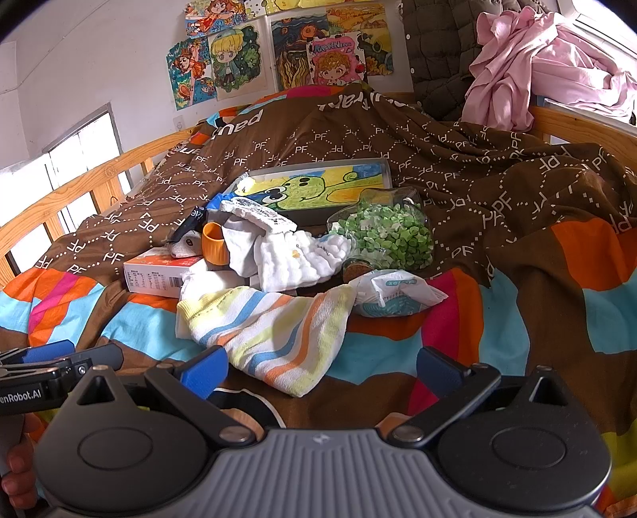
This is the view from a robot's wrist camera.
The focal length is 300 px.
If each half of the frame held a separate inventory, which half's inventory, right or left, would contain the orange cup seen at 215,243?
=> left
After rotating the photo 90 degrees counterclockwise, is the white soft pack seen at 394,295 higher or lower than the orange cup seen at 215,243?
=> higher
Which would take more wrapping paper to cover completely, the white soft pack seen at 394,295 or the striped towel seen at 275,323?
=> the striped towel
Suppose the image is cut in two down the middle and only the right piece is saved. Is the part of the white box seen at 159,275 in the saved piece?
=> no
